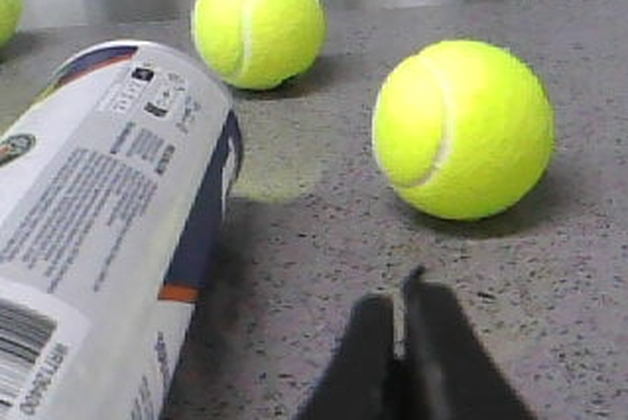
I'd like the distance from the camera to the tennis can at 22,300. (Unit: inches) 7.8in
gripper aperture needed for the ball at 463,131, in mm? 67mm
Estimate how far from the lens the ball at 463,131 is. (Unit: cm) 33.3cm
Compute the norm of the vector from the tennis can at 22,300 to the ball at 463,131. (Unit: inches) 6.7in
